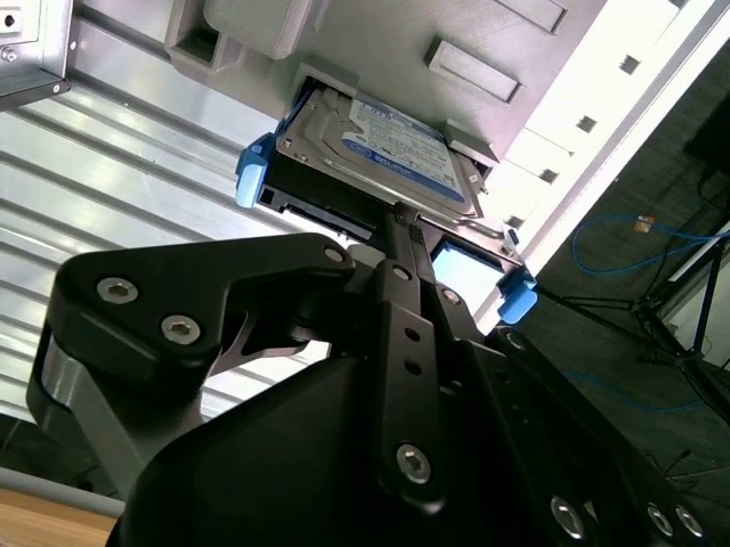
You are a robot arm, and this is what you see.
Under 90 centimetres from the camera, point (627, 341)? No.
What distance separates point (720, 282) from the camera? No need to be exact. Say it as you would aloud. One hundred fourteen centimetres.
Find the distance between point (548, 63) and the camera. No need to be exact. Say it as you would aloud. Twenty-six centimetres.
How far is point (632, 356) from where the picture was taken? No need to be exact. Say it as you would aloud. One hundred forty-two centimetres.
